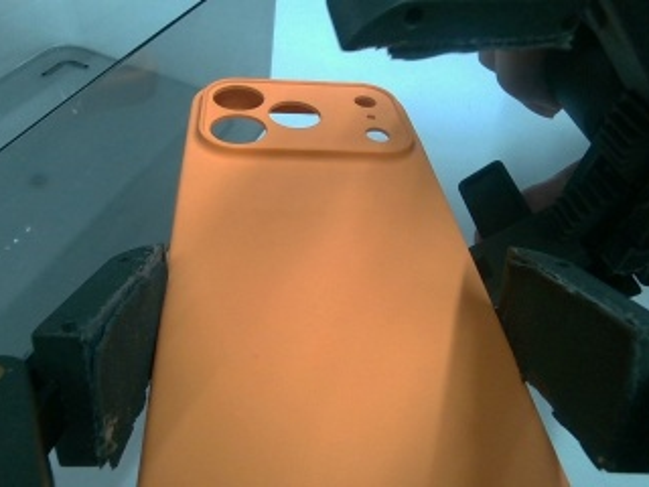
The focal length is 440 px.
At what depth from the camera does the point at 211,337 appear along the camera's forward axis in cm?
8.3

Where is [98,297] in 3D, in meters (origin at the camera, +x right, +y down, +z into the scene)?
(-0.037, 0.009, 0.069)

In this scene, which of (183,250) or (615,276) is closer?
(183,250)

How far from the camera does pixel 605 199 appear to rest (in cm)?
12.3

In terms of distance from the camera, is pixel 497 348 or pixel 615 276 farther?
pixel 615 276

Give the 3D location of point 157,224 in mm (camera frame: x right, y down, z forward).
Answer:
(-80, -9, 204)

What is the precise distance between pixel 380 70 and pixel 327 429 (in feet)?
0.96

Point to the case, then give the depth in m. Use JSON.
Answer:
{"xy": [323, 305], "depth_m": 0.091}

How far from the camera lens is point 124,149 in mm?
147

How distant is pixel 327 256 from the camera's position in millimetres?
99

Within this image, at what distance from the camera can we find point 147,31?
31.1 centimetres

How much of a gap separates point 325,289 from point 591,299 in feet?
0.15

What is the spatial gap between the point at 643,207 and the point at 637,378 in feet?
0.23

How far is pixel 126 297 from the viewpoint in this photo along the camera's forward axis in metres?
0.07

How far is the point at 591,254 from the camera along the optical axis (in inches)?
5.19

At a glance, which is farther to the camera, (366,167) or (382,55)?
(382,55)

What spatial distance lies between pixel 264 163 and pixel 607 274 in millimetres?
105

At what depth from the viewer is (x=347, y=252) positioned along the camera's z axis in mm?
101
